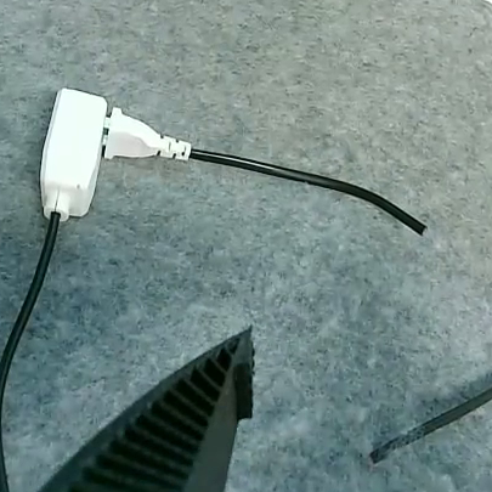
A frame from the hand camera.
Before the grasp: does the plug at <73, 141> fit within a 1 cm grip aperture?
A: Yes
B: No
B
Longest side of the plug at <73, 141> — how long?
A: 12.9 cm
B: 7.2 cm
B
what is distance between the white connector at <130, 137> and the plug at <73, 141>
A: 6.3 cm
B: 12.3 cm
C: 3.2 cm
C
